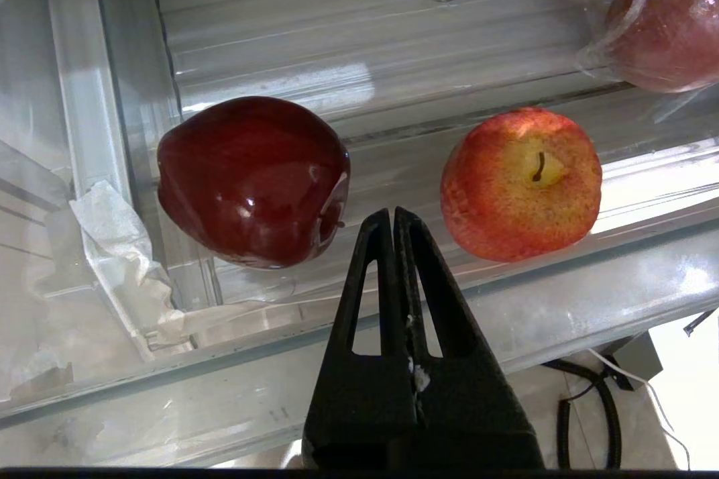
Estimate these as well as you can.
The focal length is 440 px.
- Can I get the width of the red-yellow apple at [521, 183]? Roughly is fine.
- 7 cm
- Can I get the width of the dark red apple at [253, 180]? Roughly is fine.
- 8 cm
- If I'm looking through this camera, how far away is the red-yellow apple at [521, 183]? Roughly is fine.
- 19 cm
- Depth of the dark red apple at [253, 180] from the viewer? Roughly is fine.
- 18 cm
